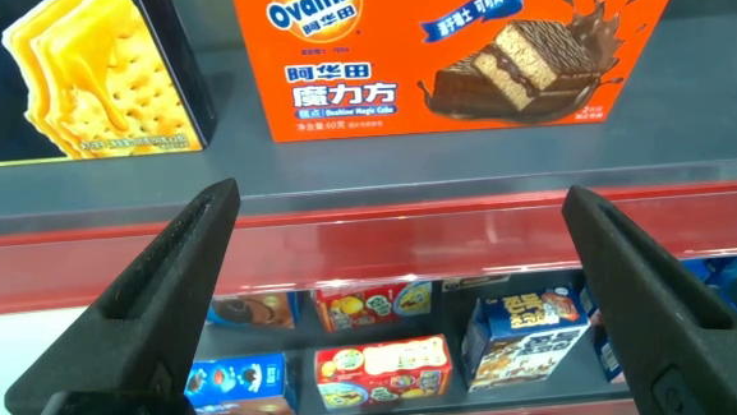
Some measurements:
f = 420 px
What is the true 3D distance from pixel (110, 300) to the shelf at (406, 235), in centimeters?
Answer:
Around 15.5 cm.
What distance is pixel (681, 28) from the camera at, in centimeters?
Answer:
Around 30.9 cm.
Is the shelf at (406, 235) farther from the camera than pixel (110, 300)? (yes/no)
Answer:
Yes.
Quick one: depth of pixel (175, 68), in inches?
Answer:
Around 8.6 in.
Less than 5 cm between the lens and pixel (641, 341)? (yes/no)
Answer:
No.
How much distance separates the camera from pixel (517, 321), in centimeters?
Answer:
Around 41.4 cm.
